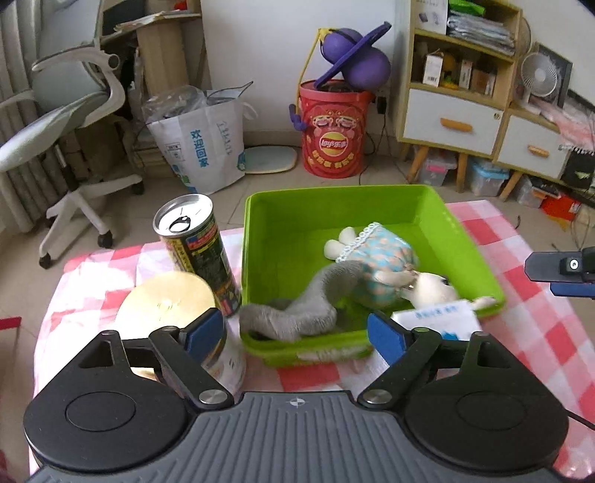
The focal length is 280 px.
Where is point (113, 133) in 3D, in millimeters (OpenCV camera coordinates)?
(-1107, -712, 1301)

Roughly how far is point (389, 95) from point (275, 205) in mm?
912

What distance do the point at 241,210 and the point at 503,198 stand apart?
3.598 feet

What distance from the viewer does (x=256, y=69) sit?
3.288 ft

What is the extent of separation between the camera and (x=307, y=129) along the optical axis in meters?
0.97

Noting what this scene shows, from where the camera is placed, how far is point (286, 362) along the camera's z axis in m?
0.24

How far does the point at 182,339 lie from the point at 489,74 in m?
1.18

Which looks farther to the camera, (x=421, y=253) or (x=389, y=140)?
(x=389, y=140)

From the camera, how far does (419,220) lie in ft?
1.24

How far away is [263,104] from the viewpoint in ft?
3.67

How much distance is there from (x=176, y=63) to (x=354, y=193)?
114.1 centimetres

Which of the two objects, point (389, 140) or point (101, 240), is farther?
point (389, 140)

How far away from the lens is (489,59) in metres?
0.67

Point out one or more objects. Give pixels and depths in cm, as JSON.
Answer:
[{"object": "grey sock", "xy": [297, 308], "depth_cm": 21.5}, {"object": "tall drink can", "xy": [197, 253], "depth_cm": 22.0}, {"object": "blue dotted dress", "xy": [386, 261], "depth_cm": 27.2}, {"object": "yellow-lidded tin", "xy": [168, 301], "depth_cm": 18.2}, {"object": "green bin", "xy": [334, 208], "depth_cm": 36.4}]

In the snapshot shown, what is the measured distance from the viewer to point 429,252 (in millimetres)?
348

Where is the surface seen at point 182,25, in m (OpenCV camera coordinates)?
(-0.522, -1.031, 0.876)

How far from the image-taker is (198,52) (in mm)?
987

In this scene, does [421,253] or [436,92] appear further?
[436,92]
